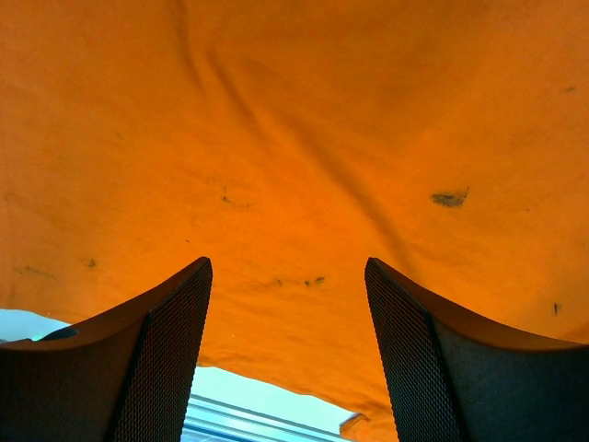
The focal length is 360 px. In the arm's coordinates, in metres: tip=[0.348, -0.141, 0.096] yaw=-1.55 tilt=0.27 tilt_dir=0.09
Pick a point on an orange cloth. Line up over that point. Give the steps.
Orange cloth: pixel (289, 142)
Spot straight below the gripper: (290, 174)
Offset right in the image: about -0.001 m
Offset up in the image: about 0.020 m
Image right, in the arm's axes = (cos(yaw), sin(yaw)) = (cos(-1.55), sin(-1.55)) = (0.021, -1.000)
Image up, in the arm's axes = (-sin(yaw), cos(yaw)) = (1.000, 0.021)
Move = offset right * image right + offset up * image up = -0.001 * (0.021, -1.000) + 0.020 * (1.000, 0.021) = (0.020, 0.001) m
New position = tip + move = (0.348, -0.141) + (0.020, 0.001) = (0.368, -0.140) m
Length of the move = sqrt(0.020^2 + 0.001^2) = 0.02002 m
Lined up before the move (within 0.02 m)? 0.02002 >= 0.02, so no
